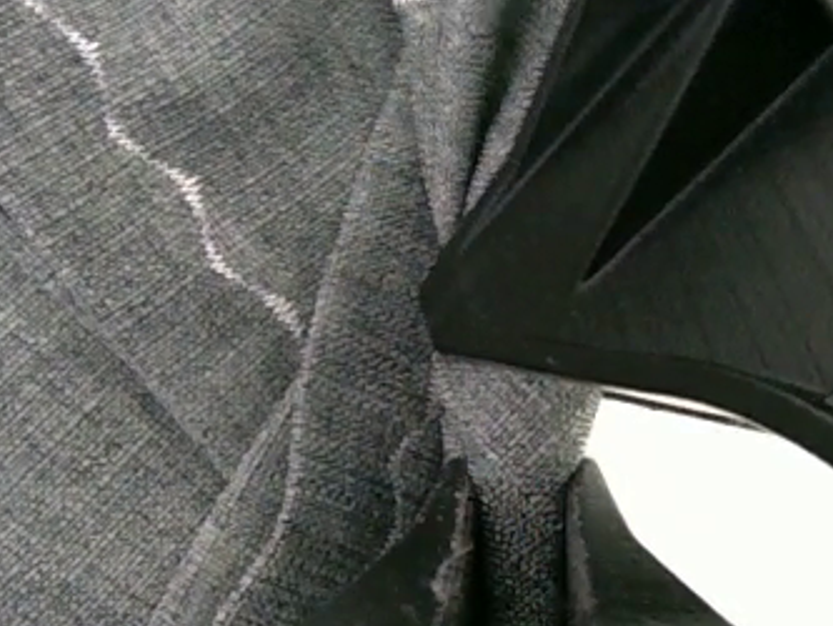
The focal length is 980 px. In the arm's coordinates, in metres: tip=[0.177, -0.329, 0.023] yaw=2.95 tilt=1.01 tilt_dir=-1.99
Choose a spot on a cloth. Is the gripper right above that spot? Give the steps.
Cloth: pixel (128, 63)
Where the gripper would land: (518, 479)
Offset right in the image ≈ -0.058 m
Offset up in the image ≈ 0.062 m
Image right, in the arm's axes = (cos(yaw), sin(yaw)) = (cos(2.95), sin(2.95)) = (-0.982, 0.190)
Image up, in the arm's axes = (-sin(yaw), cos(yaw)) = (-0.190, -0.982)
Move = offset right × image right + offset up × image up = -0.058 × (-0.982, 0.190) + 0.062 × (-0.190, -0.982) = (0.045, -0.072) m
New position = tip + move = (0.177, -0.329) + (0.045, -0.072) = (0.222, -0.401) m
Length of the move = √(0.045² + (-0.072)²) = 0.085 m
Lined up (within 0.02 m)? 0.085 ≥ 0.02, so no
